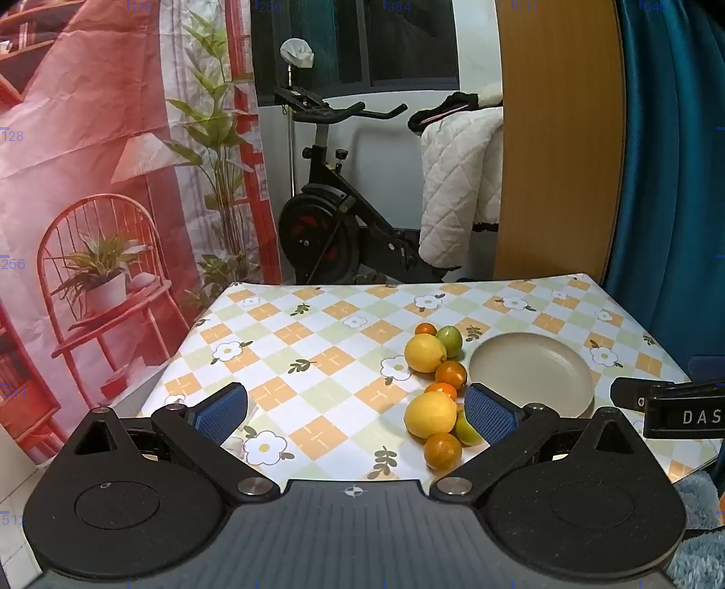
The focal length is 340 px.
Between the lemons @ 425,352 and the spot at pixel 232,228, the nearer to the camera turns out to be the lemons @ 425,352.
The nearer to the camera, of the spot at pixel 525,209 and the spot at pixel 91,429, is the spot at pixel 91,429.
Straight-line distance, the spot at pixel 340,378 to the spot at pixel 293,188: 144.8 centimetres.
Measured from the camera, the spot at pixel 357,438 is 40.0 centimetres away.
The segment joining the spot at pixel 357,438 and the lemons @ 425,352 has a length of 15.1 centimetres.
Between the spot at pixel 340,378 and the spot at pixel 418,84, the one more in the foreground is the spot at pixel 340,378.
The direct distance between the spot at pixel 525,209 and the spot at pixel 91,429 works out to 88.9 centimetres.
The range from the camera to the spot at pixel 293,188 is 170.5 centimetres.
